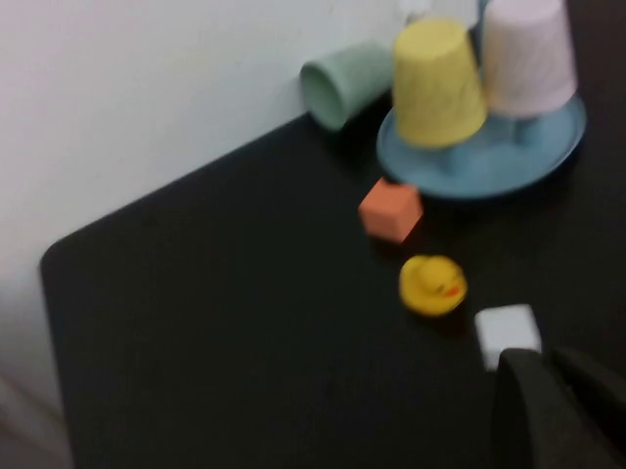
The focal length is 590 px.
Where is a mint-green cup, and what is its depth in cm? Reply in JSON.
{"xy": [344, 82], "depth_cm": 66.1}
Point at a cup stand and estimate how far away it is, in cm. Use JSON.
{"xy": [548, 157], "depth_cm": 56.2}
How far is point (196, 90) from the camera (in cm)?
65.7
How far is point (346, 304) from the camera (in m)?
0.513
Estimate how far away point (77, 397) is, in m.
0.518
